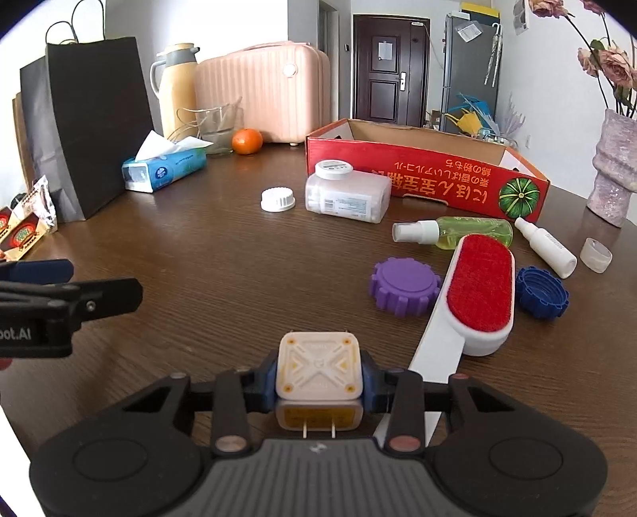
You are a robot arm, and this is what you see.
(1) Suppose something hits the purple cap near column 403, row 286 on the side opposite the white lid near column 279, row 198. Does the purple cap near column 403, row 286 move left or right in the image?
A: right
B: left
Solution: B
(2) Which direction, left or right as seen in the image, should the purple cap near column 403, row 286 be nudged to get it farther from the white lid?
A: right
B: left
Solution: A
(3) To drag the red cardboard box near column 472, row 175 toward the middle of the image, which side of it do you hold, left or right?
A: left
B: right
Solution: A
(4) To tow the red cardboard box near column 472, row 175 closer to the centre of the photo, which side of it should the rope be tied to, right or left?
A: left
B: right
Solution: A
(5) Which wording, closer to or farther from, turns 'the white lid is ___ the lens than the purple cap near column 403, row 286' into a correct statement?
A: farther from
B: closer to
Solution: A
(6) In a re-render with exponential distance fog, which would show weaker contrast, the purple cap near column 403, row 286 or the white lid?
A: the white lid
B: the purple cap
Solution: A
